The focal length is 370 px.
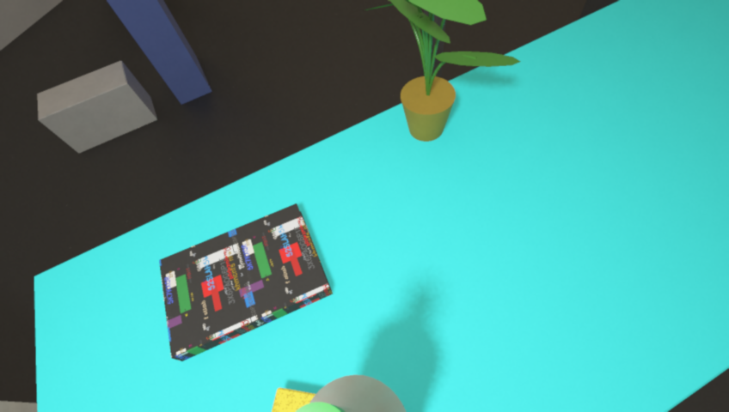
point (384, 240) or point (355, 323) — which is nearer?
point (355, 323)

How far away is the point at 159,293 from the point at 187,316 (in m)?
0.082

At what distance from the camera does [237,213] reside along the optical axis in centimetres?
57.3

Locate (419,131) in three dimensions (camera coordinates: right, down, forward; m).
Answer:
(0.087, -0.117, 0.581)

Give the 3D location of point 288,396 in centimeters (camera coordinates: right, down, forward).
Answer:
(-8.3, 20.9, 40.5)

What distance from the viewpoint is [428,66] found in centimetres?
50.5

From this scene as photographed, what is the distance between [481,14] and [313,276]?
1.138 feet

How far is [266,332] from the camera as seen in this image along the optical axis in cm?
47.4

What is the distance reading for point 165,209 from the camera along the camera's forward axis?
64.91 inches

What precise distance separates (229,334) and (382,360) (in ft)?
0.624

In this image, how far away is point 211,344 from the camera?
46.1cm

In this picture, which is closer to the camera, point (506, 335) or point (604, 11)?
point (506, 335)

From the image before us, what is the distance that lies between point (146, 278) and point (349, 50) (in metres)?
1.840

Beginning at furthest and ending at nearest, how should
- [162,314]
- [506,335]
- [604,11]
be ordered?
[604,11]
[162,314]
[506,335]

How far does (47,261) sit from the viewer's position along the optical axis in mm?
1576

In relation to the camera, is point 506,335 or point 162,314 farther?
point 162,314

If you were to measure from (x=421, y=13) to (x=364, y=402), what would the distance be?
0.414 metres

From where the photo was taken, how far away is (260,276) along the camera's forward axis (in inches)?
19.16

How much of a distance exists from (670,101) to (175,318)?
0.800 meters

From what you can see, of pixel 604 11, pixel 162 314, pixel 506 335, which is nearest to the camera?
pixel 506 335

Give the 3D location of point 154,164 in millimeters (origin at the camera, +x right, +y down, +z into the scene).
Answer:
(-1020, -202, 1795)

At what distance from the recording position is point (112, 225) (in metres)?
1.636

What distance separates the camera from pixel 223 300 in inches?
18.71
